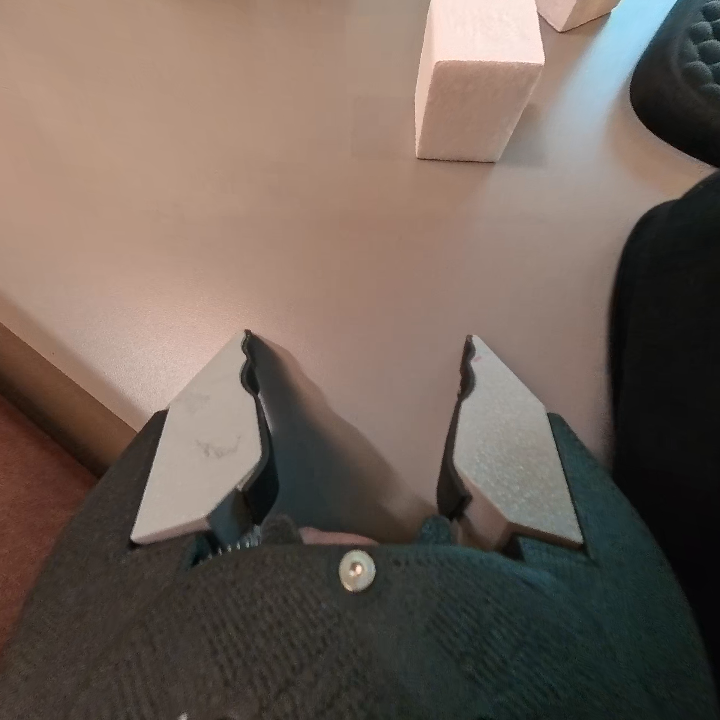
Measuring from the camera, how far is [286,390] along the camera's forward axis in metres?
0.145

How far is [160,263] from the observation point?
16.0 centimetres

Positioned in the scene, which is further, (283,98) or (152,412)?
(283,98)

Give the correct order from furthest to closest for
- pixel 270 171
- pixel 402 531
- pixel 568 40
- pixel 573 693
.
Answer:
1. pixel 568 40
2. pixel 270 171
3. pixel 402 531
4. pixel 573 693

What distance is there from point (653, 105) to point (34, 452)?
1.230ft

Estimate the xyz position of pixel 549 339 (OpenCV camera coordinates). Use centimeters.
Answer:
(9.5, -1.0, 15.2)

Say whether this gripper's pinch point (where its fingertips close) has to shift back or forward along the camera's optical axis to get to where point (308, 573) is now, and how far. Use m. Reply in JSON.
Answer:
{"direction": "back", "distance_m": 0.103}

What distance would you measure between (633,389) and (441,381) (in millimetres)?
87

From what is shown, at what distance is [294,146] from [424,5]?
14.9 cm

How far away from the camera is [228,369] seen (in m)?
0.104

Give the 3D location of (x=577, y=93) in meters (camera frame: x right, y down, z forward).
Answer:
(0.138, -0.169, 0.191)

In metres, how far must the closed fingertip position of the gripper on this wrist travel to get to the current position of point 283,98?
0.160

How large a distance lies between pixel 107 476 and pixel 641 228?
0.251 metres

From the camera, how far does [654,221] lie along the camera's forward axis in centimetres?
16.1

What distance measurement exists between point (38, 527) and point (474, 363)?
162 mm

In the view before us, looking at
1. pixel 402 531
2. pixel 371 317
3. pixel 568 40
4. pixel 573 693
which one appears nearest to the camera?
pixel 573 693

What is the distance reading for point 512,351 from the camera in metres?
0.150

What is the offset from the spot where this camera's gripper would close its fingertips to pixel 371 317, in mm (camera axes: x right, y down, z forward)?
(6, -7, 2)

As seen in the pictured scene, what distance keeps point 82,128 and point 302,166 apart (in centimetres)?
13.5

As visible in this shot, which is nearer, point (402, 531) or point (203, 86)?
point (402, 531)

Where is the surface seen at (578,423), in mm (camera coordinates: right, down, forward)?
(103, 30, 142)

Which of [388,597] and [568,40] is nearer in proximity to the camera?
[388,597]

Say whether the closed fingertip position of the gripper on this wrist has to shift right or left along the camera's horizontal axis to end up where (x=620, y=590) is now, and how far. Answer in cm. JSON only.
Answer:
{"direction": "right", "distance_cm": 4.4}

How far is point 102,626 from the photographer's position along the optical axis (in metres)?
0.047

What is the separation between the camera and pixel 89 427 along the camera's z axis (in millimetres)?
147

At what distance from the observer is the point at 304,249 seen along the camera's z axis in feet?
0.534

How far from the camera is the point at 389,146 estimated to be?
0.180 meters
